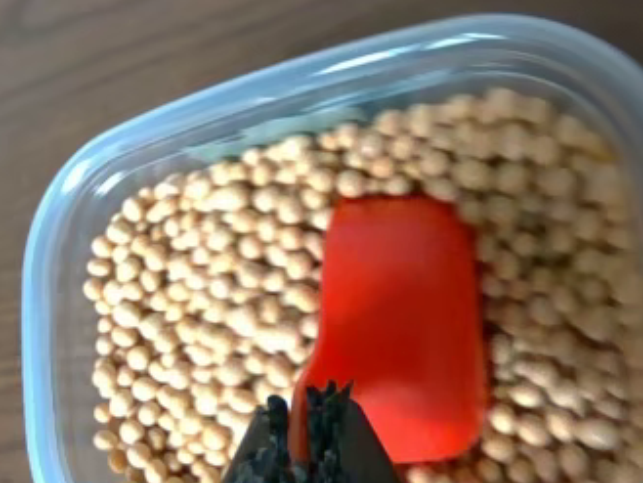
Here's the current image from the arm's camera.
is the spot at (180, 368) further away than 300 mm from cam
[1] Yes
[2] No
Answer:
2
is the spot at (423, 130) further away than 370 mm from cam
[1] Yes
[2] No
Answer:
2
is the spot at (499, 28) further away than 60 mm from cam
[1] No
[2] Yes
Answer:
2
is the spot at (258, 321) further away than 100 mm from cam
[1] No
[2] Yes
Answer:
2
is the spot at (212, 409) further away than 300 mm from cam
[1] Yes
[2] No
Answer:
2
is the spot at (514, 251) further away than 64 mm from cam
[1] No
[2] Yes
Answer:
2
